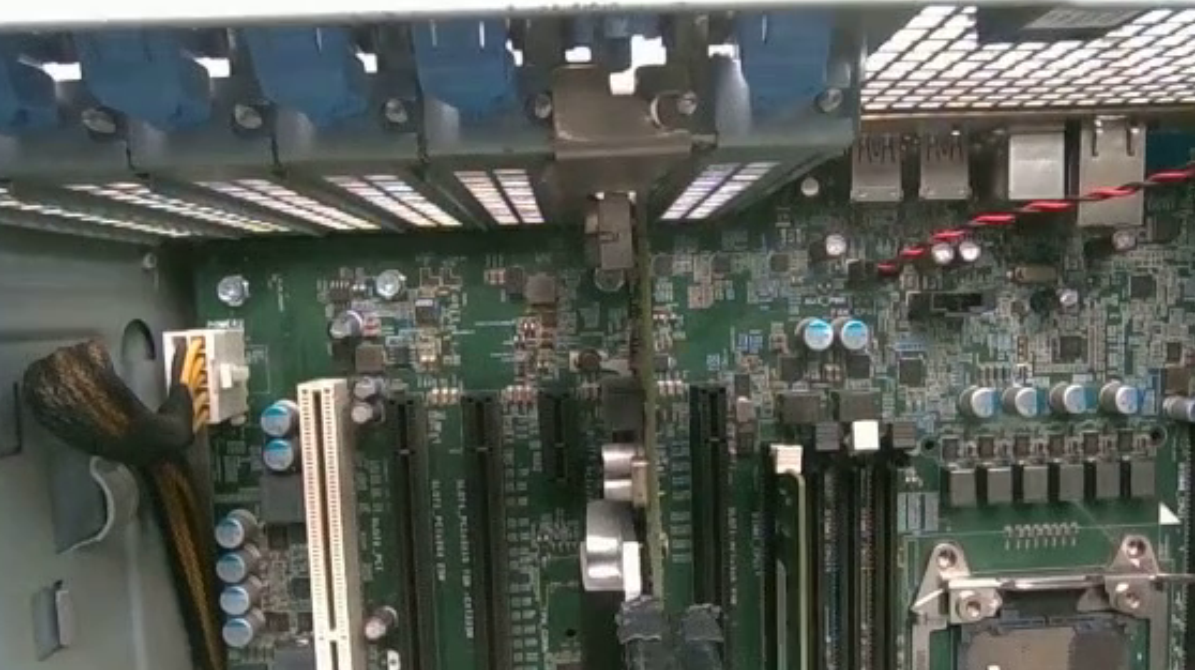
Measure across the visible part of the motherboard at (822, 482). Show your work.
Real span ≈ 27.6 cm
Endpoints: (216, 486), (1194, 481)
Span in pixels = √((1194 − 216)² + (486 − 481)²) = 978 px
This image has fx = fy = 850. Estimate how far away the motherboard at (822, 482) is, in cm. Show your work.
Depth = focal length × real span ÷ span in pixels = 850 × 27.6 ÷ 978 = 24.0 cm
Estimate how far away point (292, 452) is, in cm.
22.3
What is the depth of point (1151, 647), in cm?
24.3
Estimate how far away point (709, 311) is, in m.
0.231
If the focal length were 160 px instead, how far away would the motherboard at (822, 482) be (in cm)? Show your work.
Depth = focal length × real span ÷ span in pixels = 160 × 27.6 ÷ 978 = 4.5 cm
